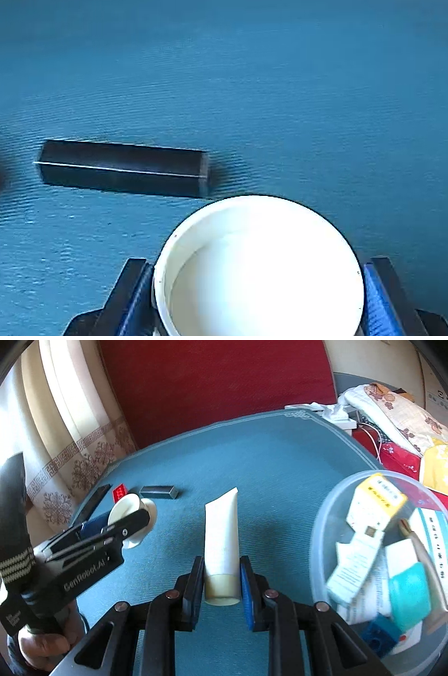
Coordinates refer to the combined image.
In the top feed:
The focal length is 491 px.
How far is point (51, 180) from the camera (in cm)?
21.9
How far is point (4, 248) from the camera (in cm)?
19.4
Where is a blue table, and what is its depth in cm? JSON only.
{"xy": [263, 60], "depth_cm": 32.0}
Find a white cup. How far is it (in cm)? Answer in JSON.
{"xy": [258, 303], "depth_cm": 11.6}
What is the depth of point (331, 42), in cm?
34.7
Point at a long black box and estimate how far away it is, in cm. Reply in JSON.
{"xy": [125, 168], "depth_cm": 21.5}
